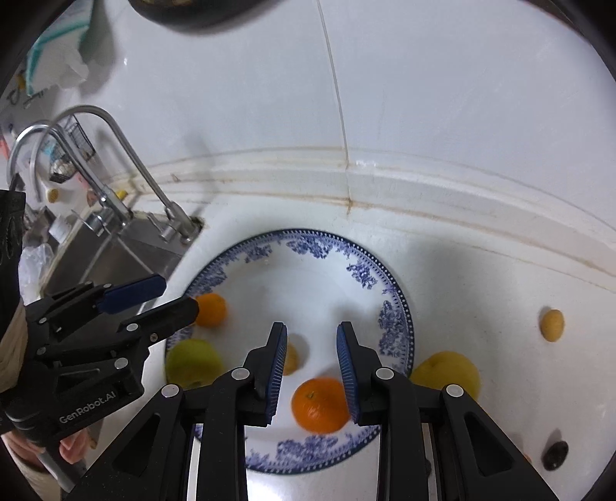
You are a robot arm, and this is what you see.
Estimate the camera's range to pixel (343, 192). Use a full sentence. In this image, the depth of pixel (343, 192) is roughly 25 cm.
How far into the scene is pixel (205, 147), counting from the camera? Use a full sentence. Looking through the camera, pixel (205, 147) is about 28 cm away.
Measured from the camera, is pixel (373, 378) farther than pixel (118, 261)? no
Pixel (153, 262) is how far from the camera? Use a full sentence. The camera's distance to pixel (153, 262) comes out to 31 cm.
